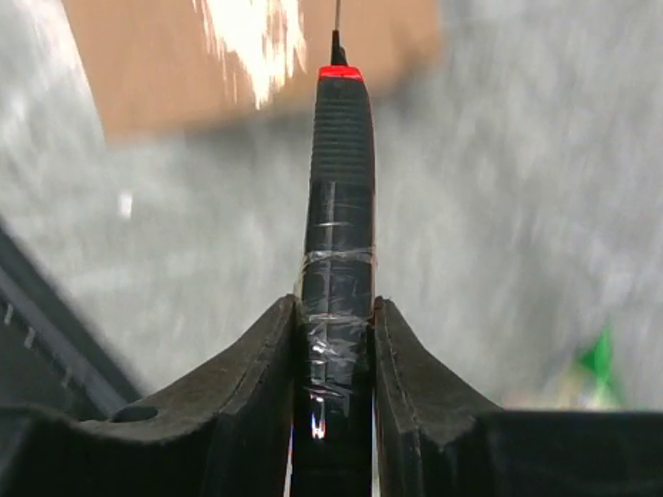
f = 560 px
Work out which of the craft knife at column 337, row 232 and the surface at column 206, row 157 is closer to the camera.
The craft knife at column 337, row 232 is closest.
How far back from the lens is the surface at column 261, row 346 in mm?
Estimated at 110 millimeters.
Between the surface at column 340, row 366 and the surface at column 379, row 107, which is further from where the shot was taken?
The surface at column 379, row 107, it's more distant.
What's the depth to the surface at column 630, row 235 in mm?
I'd estimate 393 millimeters.
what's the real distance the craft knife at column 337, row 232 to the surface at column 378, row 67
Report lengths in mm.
148 millimeters or so.
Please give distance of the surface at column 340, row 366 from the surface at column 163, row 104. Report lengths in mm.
Best guess: 184 millimeters.
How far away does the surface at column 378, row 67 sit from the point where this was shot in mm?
Roughly 258 millimeters from the viewpoint.
